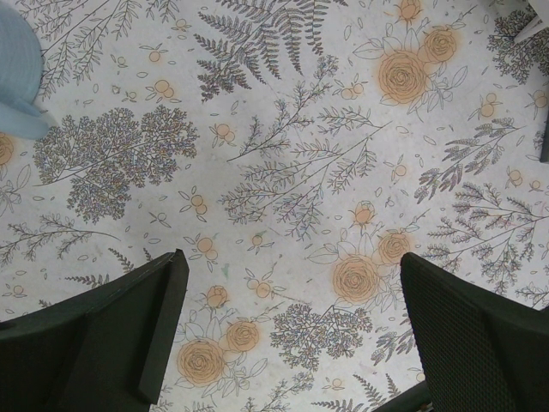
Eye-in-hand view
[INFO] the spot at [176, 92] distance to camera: 0.303m.
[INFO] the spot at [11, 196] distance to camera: 0.308m.
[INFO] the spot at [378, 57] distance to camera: 0.298m.
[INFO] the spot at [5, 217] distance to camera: 0.309m.
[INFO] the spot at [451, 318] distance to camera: 0.096m.
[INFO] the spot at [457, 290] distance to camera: 0.096m.
